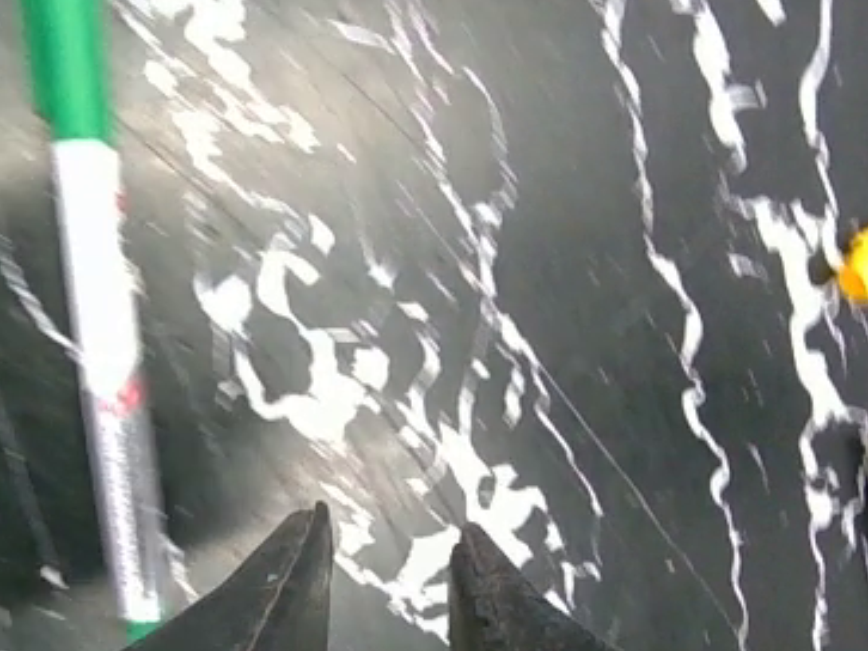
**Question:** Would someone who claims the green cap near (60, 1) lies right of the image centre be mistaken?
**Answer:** yes

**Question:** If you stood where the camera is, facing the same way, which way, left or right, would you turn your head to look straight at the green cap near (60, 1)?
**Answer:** left

